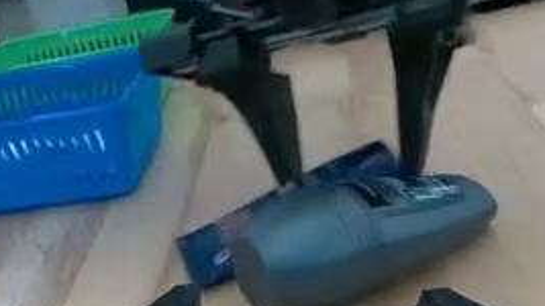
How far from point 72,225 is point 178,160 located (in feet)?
0.262

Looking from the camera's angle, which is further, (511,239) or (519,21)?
(519,21)

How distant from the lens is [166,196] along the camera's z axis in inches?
13.87

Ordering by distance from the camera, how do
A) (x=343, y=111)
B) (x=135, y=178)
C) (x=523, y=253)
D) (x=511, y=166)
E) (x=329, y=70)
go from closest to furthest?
(x=523, y=253) < (x=511, y=166) < (x=135, y=178) < (x=343, y=111) < (x=329, y=70)

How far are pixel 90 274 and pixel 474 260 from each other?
0.543 feet

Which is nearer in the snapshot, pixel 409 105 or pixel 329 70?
pixel 409 105

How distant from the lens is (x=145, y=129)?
38.5cm

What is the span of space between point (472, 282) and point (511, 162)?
97 mm

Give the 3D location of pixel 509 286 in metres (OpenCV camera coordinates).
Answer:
(0.084, 0.048, 0.237)

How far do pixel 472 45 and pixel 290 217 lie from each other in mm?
305

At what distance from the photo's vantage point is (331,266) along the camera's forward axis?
0.732 ft

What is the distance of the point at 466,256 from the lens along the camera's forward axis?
0.258m

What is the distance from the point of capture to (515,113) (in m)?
0.370

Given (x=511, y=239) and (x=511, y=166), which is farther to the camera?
(x=511, y=166)

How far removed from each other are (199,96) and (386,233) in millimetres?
287

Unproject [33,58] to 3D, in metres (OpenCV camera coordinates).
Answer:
(-0.187, -0.074, 0.515)

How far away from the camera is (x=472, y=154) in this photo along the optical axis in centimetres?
33.6

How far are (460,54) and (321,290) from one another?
29.8cm

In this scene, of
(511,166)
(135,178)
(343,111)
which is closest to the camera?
(511,166)

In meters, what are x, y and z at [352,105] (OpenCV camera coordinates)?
(0.049, -0.029, 0.424)

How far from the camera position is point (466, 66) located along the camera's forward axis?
0.450m

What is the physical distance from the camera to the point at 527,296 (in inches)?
9.07

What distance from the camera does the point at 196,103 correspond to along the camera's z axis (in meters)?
0.481
